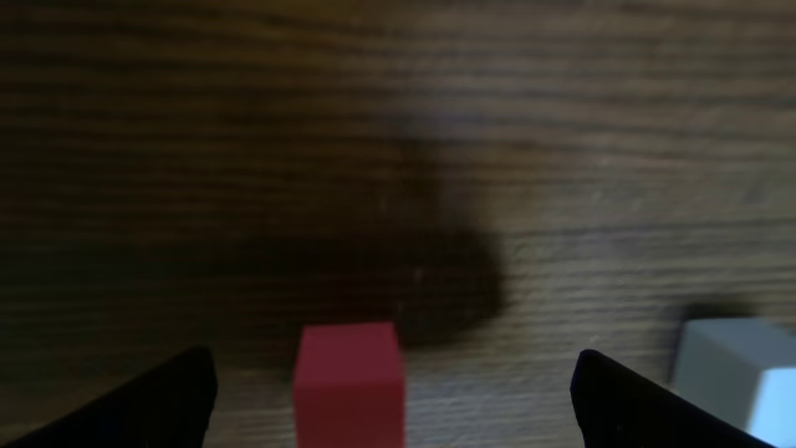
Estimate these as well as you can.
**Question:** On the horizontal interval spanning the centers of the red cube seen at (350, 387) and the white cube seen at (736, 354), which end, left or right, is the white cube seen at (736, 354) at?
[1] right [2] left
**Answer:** [1] right

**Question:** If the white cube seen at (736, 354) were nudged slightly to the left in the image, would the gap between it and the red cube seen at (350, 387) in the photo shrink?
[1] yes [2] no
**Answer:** [1] yes

